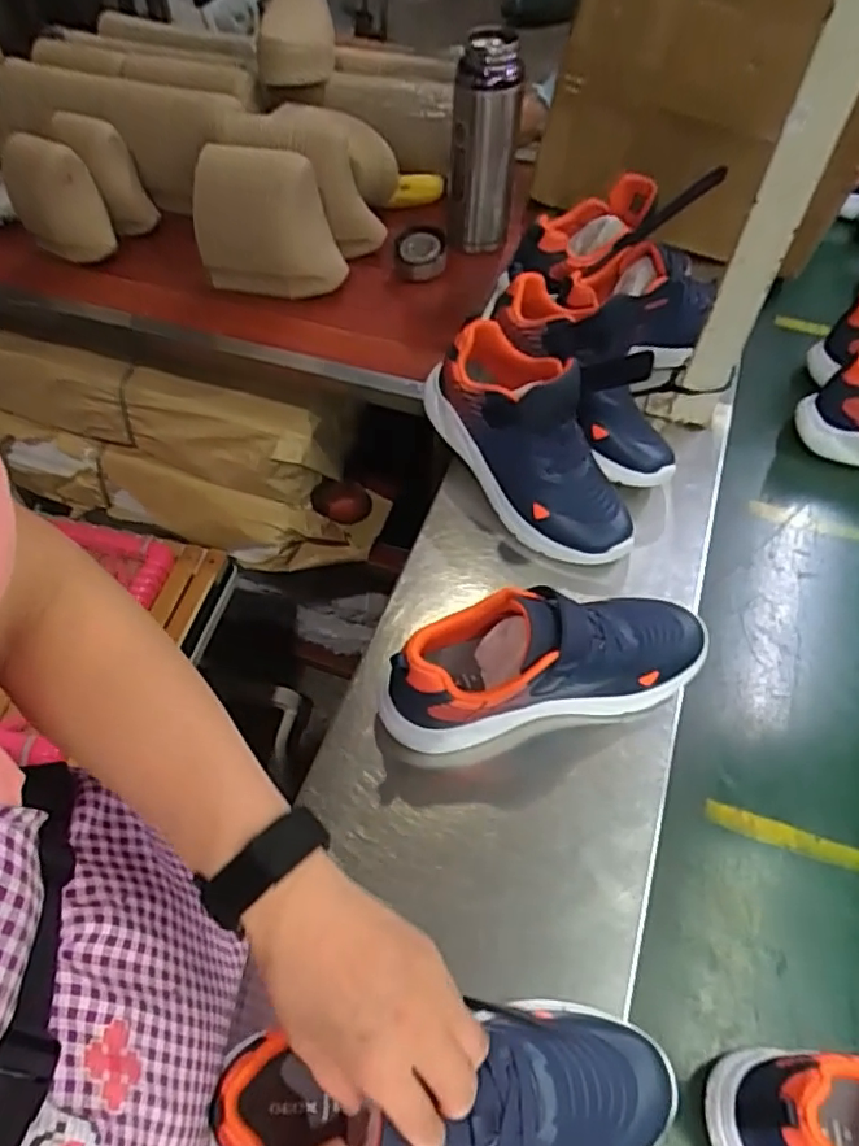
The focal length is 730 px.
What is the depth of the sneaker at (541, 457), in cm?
67.4
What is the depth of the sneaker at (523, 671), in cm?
56.4
